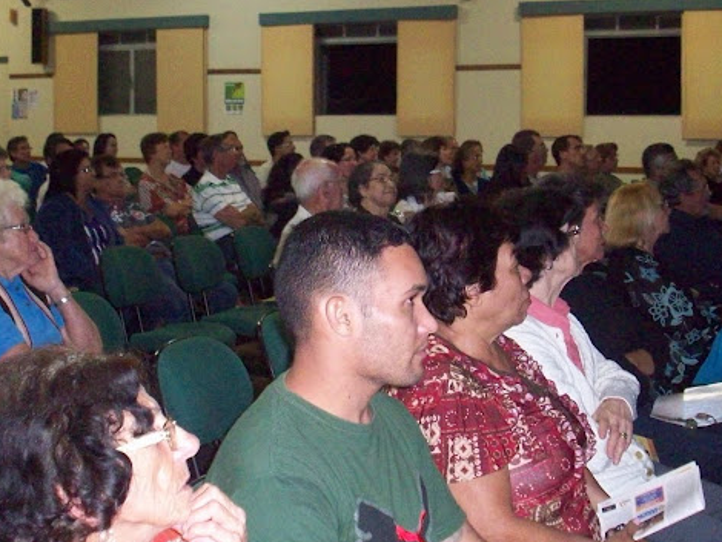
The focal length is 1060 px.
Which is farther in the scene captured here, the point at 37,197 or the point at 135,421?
the point at 37,197

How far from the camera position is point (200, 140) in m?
9.73

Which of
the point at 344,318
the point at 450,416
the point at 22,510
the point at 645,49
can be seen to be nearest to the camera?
the point at 22,510

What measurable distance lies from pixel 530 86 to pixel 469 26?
3.32 ft

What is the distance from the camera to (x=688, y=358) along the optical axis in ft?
13.3

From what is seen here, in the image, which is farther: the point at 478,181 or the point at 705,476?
the point at 478,181

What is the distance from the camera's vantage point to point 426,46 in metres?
12.4

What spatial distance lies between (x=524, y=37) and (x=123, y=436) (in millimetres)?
11177

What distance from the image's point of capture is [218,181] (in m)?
7.82

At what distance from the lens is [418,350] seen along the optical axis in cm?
179

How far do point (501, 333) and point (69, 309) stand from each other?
1.77 meters

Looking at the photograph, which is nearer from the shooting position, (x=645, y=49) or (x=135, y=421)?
(x=135, y=421)

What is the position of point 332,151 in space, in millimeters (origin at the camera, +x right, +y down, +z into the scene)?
(-240, -1016, 9017)

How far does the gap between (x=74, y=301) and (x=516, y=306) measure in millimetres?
1937

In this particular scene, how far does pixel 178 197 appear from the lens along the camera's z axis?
836 cm

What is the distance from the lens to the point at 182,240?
18.9 ft

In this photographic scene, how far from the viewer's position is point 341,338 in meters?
1.75

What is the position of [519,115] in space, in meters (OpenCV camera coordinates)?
(1.82, -1.78, 12.14)

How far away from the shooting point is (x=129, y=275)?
531 cm

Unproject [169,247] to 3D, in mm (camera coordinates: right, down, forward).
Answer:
(-1313, -158, 7303)

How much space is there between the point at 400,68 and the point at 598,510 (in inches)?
418

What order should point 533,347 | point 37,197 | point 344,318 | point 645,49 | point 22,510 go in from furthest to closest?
point 645,49 > point 37,197 > point 533,347 > point 344,318 > point 22,510

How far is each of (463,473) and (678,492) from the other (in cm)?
73
